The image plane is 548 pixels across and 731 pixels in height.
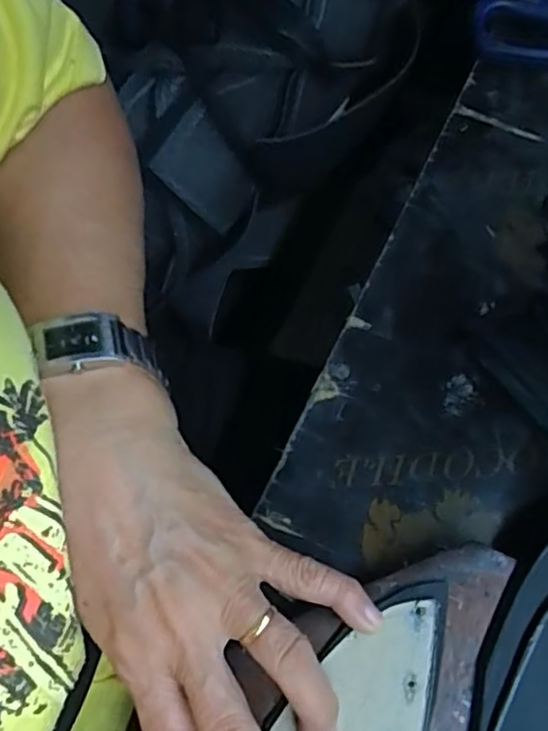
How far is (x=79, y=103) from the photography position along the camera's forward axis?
1.026 feet

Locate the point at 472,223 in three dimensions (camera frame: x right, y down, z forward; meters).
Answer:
(0.105, -0.072, 0.317)

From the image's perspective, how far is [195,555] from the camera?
0.751ft

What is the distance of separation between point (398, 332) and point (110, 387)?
13.9cm

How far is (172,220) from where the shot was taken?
0.474 metres

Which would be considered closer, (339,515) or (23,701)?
(23,701)

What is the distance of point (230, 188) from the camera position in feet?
1.576

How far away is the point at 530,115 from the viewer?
327 mm

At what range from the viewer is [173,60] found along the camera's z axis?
1.474 feet

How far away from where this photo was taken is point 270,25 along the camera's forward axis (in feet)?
1.369

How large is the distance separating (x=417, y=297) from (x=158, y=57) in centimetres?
26.7

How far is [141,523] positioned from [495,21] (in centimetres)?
31.8

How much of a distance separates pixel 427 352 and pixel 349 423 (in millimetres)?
52

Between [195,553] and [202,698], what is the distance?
50 millimetres

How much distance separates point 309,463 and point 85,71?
0.707 feet

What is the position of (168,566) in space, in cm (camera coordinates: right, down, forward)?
(-3.6, 7.3, 22.3)

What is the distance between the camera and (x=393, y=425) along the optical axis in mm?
289

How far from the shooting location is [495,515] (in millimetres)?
270

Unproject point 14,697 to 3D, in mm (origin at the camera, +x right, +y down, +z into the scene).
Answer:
(-91, 120, 227)

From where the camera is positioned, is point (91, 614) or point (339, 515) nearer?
point (91, 614)
